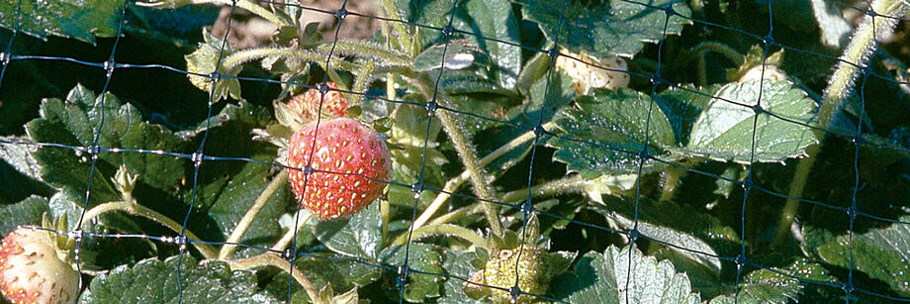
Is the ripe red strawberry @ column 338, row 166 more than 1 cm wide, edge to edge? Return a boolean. true
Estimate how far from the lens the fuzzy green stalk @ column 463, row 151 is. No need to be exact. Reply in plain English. From where the picture was taken, the fuzzy green stalk @ column 463, row 151 is about 33 cm away.
